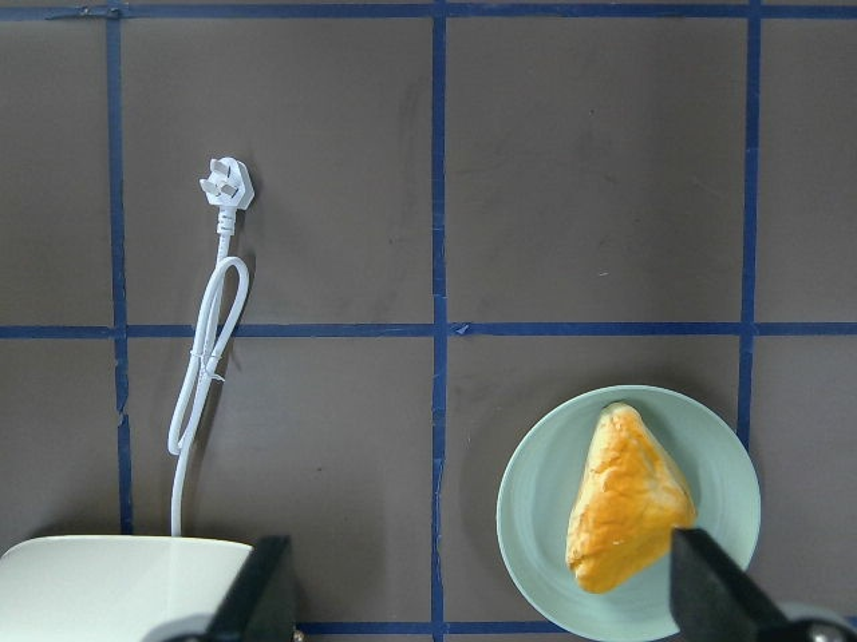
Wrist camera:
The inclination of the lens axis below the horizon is 85°.
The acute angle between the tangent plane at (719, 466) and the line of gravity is 63°.
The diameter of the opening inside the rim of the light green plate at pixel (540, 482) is 19 cm.
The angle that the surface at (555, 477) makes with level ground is 9°.
